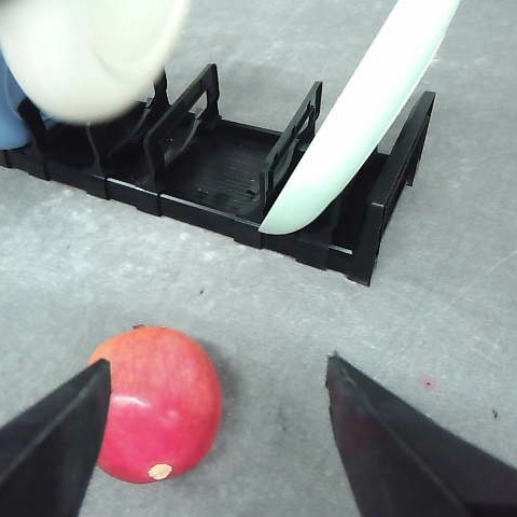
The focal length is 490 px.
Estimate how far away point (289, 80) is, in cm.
50.2
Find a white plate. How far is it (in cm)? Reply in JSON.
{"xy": [84, 49], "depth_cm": 27.1}
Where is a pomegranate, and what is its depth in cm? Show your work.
Location: (166, 400)
Opposite edges: (151, 326), (164, 479)
Apparent size = sqrt((164 - 151)^2 + (479 - 326)^2) = 154 px
Physical size ≈ 7.7 cm
Distance = focal length * physical size / apparent size = 490 * 7.7 / 154 = 24.5 cm
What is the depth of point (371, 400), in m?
0.10
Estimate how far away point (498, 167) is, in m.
0.39
